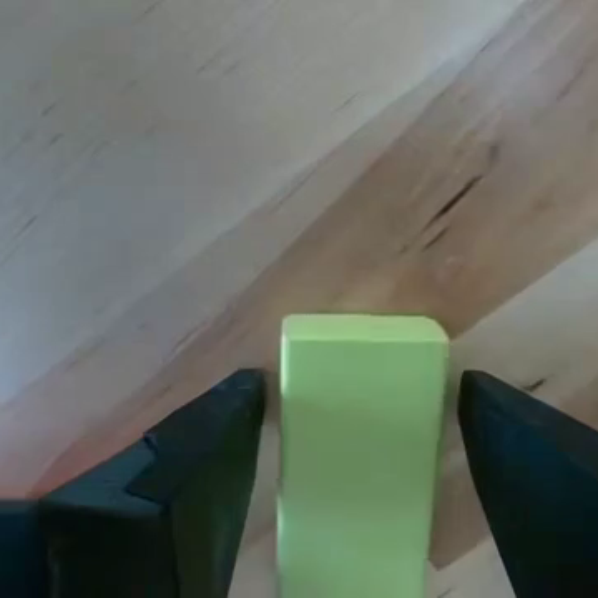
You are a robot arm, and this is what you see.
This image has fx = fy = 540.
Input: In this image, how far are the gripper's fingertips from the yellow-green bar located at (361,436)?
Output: 1.8 cm
